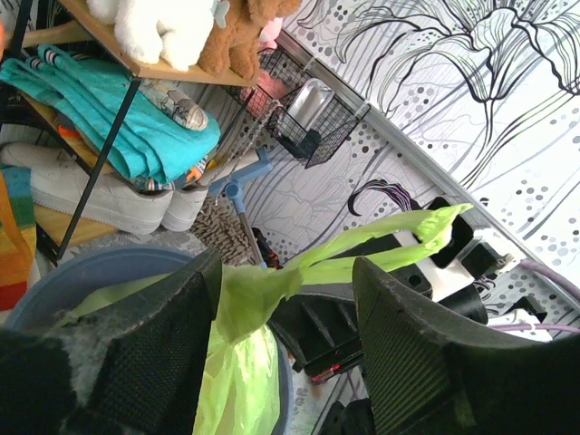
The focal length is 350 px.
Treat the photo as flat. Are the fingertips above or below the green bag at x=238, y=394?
above
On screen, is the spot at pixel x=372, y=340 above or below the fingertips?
below
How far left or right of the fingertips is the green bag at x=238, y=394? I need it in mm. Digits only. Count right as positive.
-26
